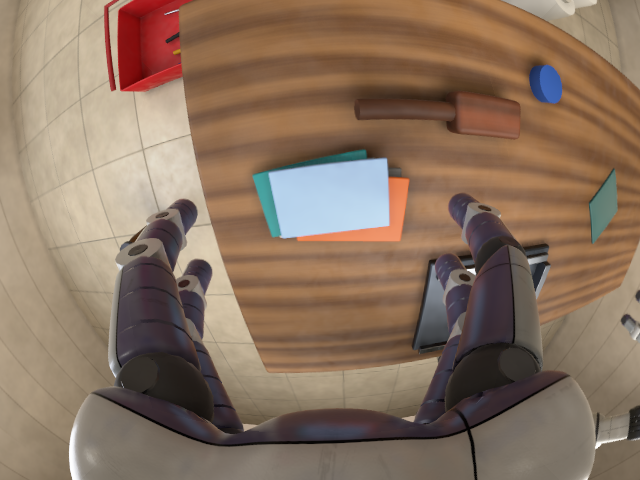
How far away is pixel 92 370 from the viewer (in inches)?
58.46

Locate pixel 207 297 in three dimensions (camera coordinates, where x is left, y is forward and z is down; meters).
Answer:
(0.685, 1.380, 0.350)

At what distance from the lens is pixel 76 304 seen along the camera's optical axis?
59.18 inches

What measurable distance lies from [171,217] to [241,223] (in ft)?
0.534

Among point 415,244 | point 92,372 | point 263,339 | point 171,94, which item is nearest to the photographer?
point 415,244

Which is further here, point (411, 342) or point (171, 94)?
point (171, 94)

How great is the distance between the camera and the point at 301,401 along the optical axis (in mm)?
1991

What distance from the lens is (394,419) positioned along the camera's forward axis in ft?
0.127

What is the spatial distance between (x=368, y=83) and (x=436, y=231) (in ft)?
0.682

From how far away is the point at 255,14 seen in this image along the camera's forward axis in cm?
18.8

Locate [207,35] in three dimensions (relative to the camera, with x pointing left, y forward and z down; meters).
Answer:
(0.129, 0.195, -0.234)

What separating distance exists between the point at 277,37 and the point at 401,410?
3.026 meters

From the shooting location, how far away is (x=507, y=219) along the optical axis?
0.303 m

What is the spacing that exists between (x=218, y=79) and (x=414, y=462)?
1.049ft

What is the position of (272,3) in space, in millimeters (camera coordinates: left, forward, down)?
(52, 182, -261)

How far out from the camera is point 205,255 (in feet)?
4.070

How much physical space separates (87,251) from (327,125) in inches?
77.54

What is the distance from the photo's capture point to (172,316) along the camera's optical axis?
0.071m

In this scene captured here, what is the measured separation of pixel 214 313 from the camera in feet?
4.731

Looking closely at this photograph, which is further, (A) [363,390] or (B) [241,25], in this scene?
(A) [363,390]

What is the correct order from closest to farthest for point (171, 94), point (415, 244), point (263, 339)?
1. point (415, 244)
2. point (263, 339)
3. point (171, 94)

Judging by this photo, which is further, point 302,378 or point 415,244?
point 302,378

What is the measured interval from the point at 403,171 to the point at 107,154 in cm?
148.4
